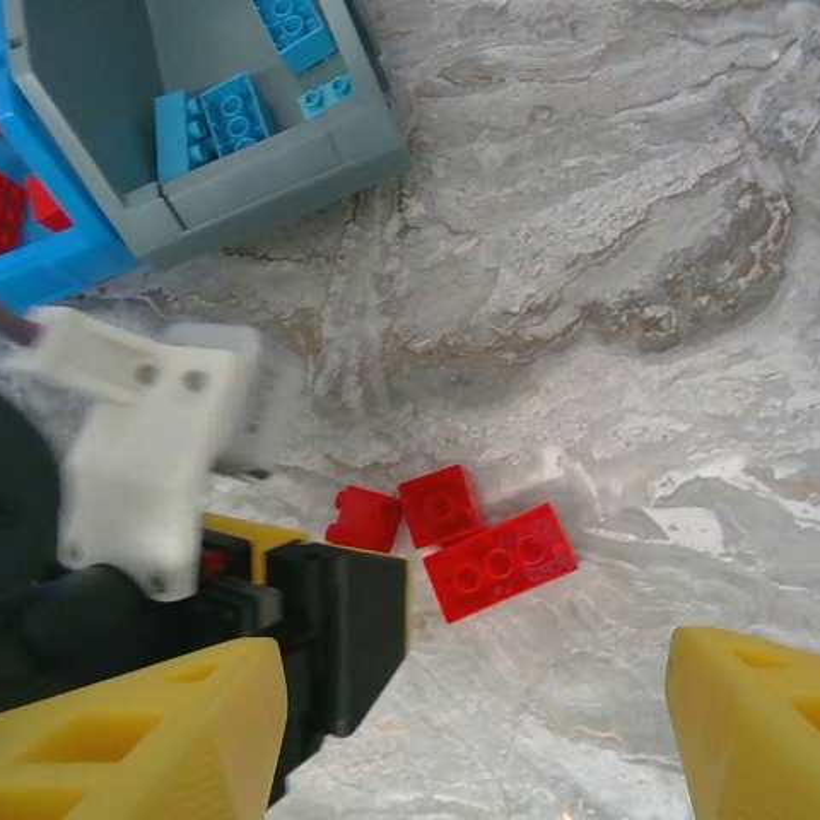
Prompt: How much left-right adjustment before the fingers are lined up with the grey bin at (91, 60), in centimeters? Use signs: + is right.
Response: -20.0

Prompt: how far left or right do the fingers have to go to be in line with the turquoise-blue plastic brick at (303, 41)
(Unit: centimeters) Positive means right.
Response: -9.4

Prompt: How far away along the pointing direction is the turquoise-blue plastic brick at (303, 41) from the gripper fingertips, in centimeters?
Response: 36.8

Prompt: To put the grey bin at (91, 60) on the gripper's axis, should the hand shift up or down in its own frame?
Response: up

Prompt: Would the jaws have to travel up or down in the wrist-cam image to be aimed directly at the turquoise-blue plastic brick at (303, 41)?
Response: up

